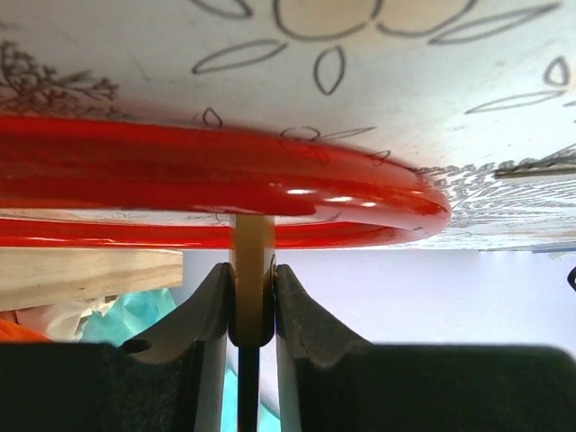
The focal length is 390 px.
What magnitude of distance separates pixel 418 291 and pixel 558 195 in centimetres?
49.6

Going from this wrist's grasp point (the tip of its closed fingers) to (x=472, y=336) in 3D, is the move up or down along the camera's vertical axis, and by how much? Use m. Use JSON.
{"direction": "down", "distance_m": 0.155}

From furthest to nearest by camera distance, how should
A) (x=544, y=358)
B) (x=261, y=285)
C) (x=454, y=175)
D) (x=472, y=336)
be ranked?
(x=472, y=336) > (x=261, y=285) > (x=454, y=175) > (x=544, y=358)

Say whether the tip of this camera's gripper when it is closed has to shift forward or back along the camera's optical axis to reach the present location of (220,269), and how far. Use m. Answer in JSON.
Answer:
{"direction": "back", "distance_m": 0.019}

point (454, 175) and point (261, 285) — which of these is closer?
point (454, 175)

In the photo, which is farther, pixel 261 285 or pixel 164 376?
pixel 261 285

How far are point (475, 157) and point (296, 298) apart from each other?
0.054m

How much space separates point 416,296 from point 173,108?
1.948ft

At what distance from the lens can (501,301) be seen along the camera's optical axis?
583 millimetres

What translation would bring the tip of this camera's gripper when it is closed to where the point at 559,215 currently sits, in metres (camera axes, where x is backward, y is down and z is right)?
(-0.021, -0.020, 0.127)

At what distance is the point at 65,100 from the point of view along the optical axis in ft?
0.149

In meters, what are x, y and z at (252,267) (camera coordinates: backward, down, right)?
(-0.116, 0.016, -0.011)

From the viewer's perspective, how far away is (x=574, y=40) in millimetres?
36

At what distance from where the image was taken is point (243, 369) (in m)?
0.111

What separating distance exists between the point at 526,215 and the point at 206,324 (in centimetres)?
14.6

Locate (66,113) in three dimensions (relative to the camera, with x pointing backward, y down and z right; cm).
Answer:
(-4.9, -1.4, -3.0)

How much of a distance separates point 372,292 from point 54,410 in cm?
59.0

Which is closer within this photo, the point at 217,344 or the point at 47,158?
the point at 47,158

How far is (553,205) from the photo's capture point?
0.142 metres

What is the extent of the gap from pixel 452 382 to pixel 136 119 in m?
0.048

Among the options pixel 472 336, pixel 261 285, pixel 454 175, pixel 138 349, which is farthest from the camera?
pixel 472 336

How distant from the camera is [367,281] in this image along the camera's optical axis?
0.594 m

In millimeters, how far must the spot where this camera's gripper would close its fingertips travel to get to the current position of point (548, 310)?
586

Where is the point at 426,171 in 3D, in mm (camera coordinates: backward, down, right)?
(-86, -10, 30)

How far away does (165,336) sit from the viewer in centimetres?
7.6

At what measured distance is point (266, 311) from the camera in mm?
115

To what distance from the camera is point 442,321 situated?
22.96 inches
